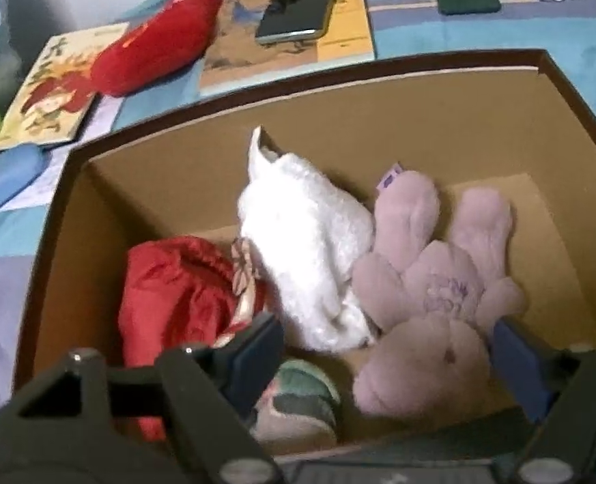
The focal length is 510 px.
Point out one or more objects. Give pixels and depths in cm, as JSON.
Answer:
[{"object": "red plush", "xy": [157, 44], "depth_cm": 49.9}, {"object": "red cloth", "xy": [177, 293], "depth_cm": 28.4}, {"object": "book", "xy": [341, 41], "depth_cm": 47.0}, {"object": "white plush", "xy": [307, 246], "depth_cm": 26.8}, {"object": "pink plush", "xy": [431, 293], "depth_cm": 25.9}]

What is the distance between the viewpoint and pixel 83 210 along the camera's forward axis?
0.310 m

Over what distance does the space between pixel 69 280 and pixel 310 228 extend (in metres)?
0.148

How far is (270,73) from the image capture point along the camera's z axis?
0.466 m

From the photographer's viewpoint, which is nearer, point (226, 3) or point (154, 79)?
point (154, 79)

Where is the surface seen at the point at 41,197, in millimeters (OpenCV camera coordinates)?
(-267, -39, 478)

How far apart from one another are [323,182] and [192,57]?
31.2 cm

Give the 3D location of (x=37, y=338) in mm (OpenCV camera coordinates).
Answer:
(-141, 52, 243)

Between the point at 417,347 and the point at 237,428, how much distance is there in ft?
0.587

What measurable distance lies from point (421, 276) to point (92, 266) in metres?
0.203

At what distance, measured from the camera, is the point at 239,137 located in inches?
12.61

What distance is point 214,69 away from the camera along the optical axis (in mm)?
492

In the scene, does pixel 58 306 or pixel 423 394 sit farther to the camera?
pixel 58 306

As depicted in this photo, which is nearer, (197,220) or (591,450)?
(591,450)

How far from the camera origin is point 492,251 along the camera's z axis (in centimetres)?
28.5

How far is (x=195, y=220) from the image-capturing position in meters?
0.369

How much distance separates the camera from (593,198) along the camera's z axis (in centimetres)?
24.1

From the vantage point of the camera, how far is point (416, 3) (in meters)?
0.505
